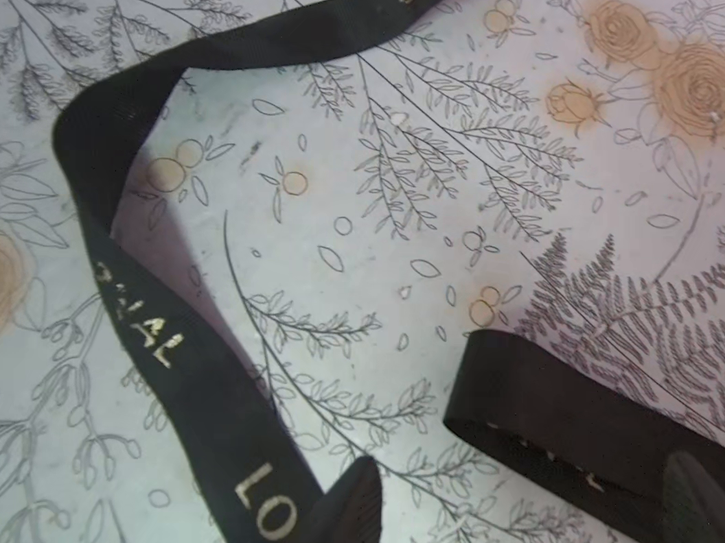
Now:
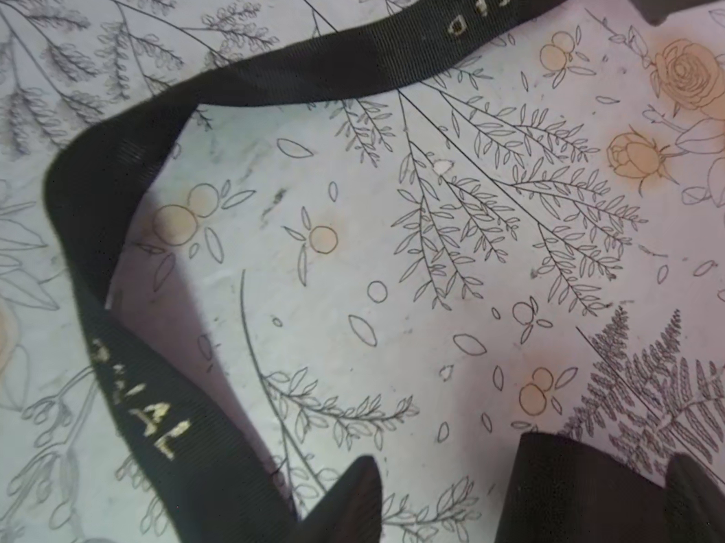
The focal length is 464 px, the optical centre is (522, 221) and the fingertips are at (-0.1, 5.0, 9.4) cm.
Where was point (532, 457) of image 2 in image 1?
[478, 349]
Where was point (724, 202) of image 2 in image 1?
[653, 141]
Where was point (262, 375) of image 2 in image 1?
[244, 298]
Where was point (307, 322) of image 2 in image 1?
[282, 253]
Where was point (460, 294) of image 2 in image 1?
[416, 226]
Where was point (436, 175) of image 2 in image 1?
[393, 126]
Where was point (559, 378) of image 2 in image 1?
[505, 295]
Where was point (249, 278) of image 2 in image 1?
[231, 217]
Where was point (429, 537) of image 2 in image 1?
[392, 429]
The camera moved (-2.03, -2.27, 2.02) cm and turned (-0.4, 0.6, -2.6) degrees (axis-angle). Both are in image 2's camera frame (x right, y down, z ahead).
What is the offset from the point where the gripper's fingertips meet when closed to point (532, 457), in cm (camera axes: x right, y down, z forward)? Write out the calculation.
In image 1: (478, 349)
Lens distortion: small
With the camera's turn undone = (478, 349) rotated by (0.4, -0.6, 2.6) degrees = (467, 343)
Shift in y = 343 - 457 = -114 px
Pixels from centre = 343 - 221 = 122 px
Depth = (focal length * move down - pixels from centre * move ahead) / shift = (464 * (-2.27) - 122 * 2.02) / (-114) = (-1053.28 - 246.44) / (-114) = -1299.72 / (-114) = 11.4 cm
Right of the camera ~ 0.2 cm
Down from the camera ~ 5.5 cm
From the fingertips = (right, down, depth) - fingertips = (0.2, 5.5, 11.4) - (-0.1, 5.0, 9.4) = (0.3, 0.5, 2.0) cm
Would closing now pinch that exact spot? no
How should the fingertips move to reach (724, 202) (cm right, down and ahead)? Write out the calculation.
In image 1: (653, 141)
Lens distortion: small
With the camera's turn undone = (653, 141) rotated by (0.4, -0.6, 2.6) degrees = (651, 144)
Shift in x = 651 - 724 = -73 px
Pixels from centre = 651 - 522 = 129 px
Depth = (focal length * move right - pixels from centre * move ahead) / shift = (464 * (-2.03) - 129 * 2.02) / (-73) = (-941.92 - 260.58) / (-73) = -1202.5 / (-73) = 16.5 cm
Right of the camera = (x - centre x) * depth / focal length = (724 - 522) * 16.5 / 464 = 7.2 cm
Down from the camera = (y - centre y) * depth / focal length = (202 - 221) * 16.5 / 464 = -0.7 cm
From the fingertips = (right, down, depth) - fingertips = (7.2, -0.7, 16.5) - (-0.1, 5.0, 9.4) = (7.3, -5.7, 7.1) cm
Would closing now pinch that exact spot? no
